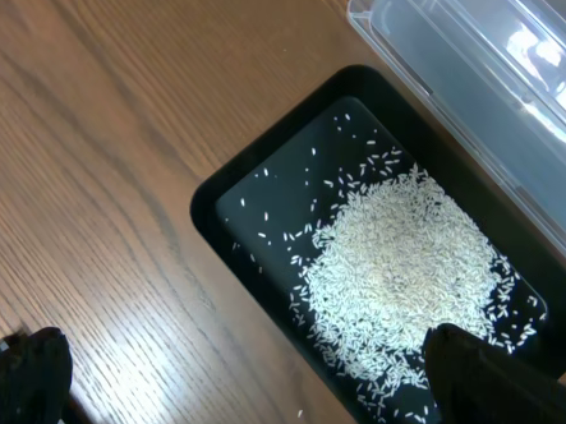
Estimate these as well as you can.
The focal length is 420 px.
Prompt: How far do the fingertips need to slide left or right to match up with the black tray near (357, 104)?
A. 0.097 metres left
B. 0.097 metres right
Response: B

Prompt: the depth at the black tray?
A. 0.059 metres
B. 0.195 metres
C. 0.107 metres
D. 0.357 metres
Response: D

